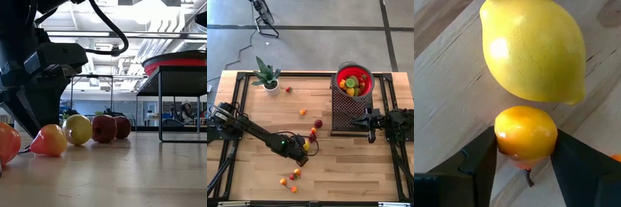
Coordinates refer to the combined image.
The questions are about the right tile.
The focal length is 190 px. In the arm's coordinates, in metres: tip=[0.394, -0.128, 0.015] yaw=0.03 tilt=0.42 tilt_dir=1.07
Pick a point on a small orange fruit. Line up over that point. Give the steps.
Small orange fruit: at (525, 133)
Where the gripper would land: (521, 137)
Offset right in the picture: about -0.005 m (measured in the arm's xy plane; from this camera angle, the point appears right of the landing spot)
Offset up in the picture: about 0.005 m
Picture right, in the arm's axes = (cos(yaw), sin(yaw)) = (cos(0.03), sin(0.03)) = (1.000, 0.030)
Picture up, in the arm's axes = (-sin(yaw), cos(yaw)) = (-0.030, 1.000)
Move = offset right * picture right + offset up * picture up = -0.005 * (1.000, 0.030) + 0.005 * (-0.030, 1.000) = (-0.005, 0.005) m
Target = tip + move = (0.394, -0.128) + (-0.005, 0.005) = (0.389, -0.123) m
Length of the move = sqrt((-0.005)^2 + 0.005^2) = 0.007 m
Already lined up (within 0.02 m)? 0.007 < 0.02, so yes
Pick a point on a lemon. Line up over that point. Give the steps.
Lemon: at (533, 49)
Where the gripper would land: (521, 137)
Offset right in the picture: about -0.005 m (measured in the arm's xy plane; from this camera angle, the point appears right of the landing spot)
Offset up in the picture: about 0.041 m
Picture right, in the arm's axes = (cos(yaw), sin(yaw)) = (cos(0.03), sin(0.03)) = (1.000, 0.030)
Picture up, in the arm's axes = (-sin(yaw), cos(yaw)) = (-0.030, 1.000)
Move = offset right * picture right + offset up * picture up = -0.005 * (1.000, 0.030) + 0.041 * (-0.030, 1.000) = (-0.006, 0.041) m
Target = tip + move = (0.394, -0.128) + (-0.006, 0.041) = (0.388, -0.087) m
Length of the move = sqrt((-0.006)^2 + 0.041^2) = 0.041 m
Already lined up (within 0.02 m)? 0.041 >= 0.02, so no
